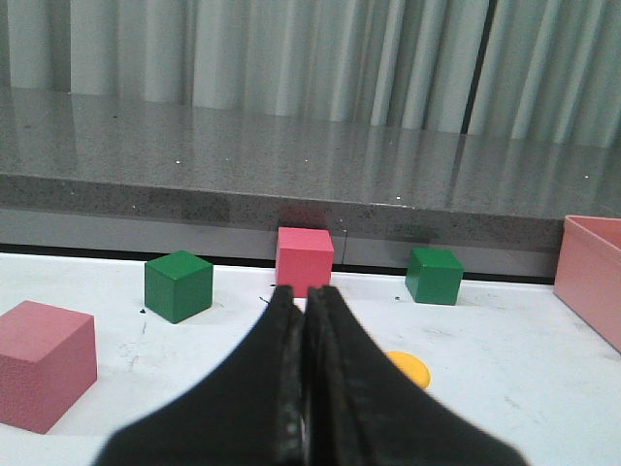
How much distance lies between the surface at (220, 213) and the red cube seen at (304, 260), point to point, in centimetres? 12.5 cm
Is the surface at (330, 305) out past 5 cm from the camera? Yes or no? Yes
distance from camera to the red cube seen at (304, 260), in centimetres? 51.4 cm
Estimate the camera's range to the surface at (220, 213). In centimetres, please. 56.7 cm
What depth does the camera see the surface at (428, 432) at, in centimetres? 6.2 cm
